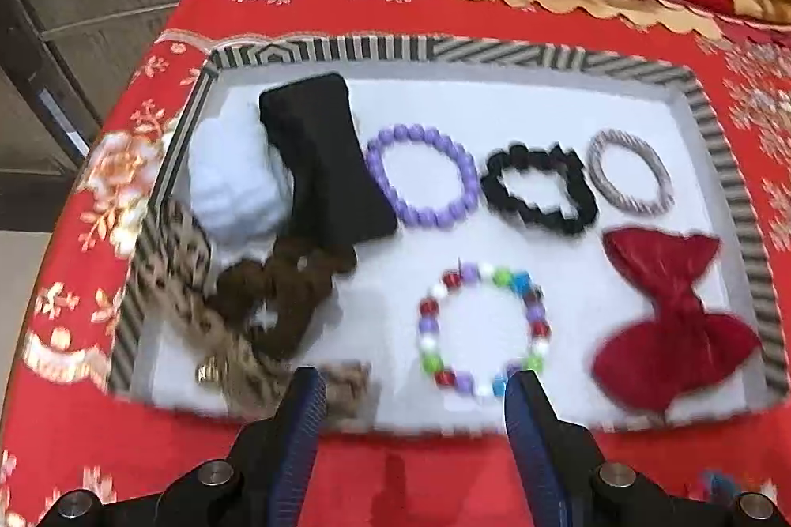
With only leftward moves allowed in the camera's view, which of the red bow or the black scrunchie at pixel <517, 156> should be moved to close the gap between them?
the red bow
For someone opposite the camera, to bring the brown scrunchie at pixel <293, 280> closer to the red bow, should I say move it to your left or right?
left
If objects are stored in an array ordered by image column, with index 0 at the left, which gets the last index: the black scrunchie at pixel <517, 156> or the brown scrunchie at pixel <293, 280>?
the black scrunchie
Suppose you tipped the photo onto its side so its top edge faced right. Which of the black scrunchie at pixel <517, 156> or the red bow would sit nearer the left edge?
the red bow
